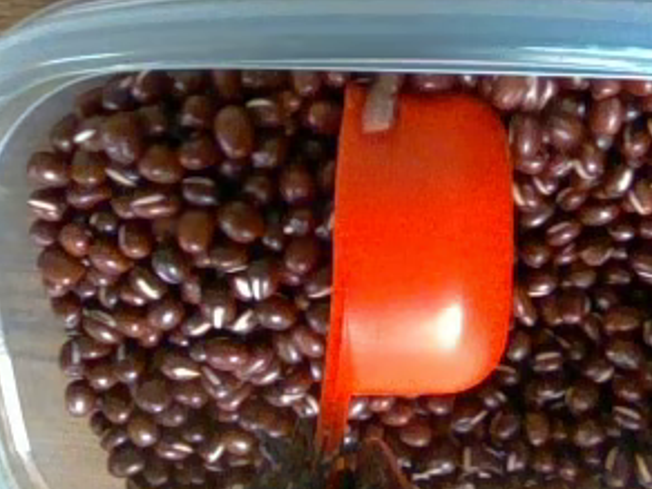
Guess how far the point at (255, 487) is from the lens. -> Approx. 7.9 cm
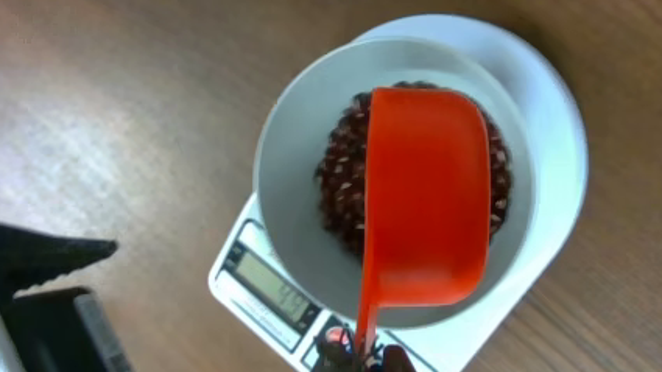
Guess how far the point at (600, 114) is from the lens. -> Approx. 24.8 cm
